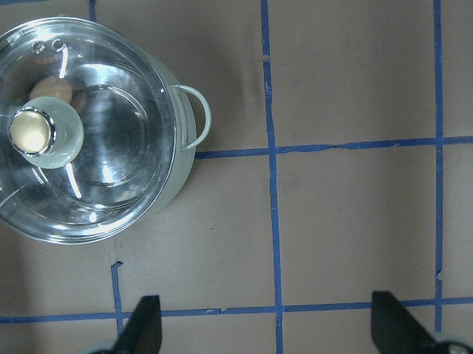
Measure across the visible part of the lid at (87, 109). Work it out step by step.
True size ~ 23.8 cm
Edge pixels: (87, 21), (87, 241)
Size in the image = 241 - 21 = 220 px
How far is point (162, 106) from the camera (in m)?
0.375
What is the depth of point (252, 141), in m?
0.498
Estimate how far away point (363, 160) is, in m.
0.495
